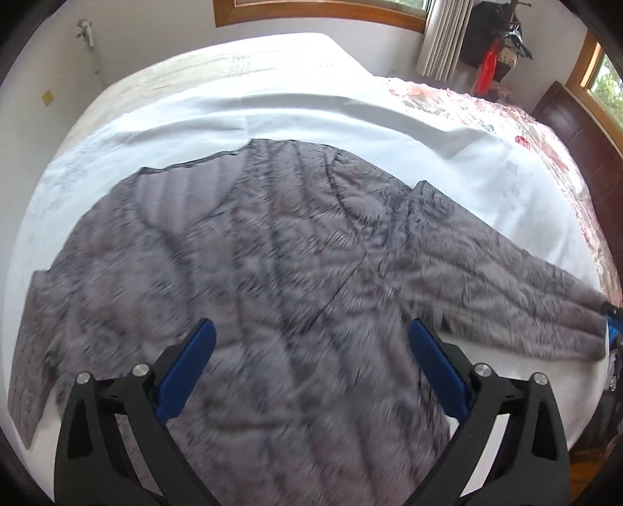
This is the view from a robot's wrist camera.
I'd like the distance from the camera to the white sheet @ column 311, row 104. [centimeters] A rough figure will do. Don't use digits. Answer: thirty-six centimetres
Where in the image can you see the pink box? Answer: no pink box in this image
